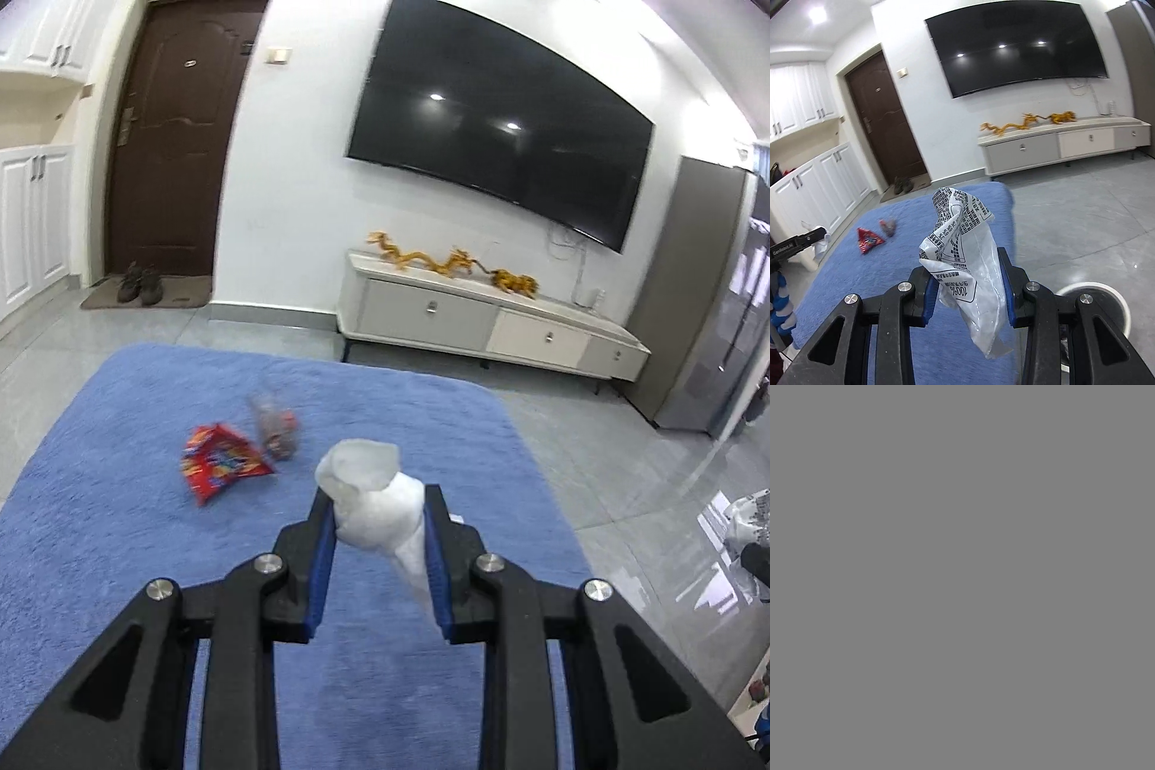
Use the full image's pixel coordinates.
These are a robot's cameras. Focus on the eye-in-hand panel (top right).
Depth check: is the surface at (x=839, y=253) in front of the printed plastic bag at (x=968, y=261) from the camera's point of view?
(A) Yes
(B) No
(B)
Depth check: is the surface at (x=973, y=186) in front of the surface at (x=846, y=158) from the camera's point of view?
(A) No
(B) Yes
(B)
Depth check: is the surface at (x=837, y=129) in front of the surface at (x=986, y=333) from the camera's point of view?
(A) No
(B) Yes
(A)
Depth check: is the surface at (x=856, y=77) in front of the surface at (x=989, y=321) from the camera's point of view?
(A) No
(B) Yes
(A)
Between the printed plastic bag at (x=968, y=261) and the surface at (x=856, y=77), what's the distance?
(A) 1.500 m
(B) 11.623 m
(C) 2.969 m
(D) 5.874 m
(C)
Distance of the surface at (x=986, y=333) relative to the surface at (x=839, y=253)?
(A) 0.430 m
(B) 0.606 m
(B)
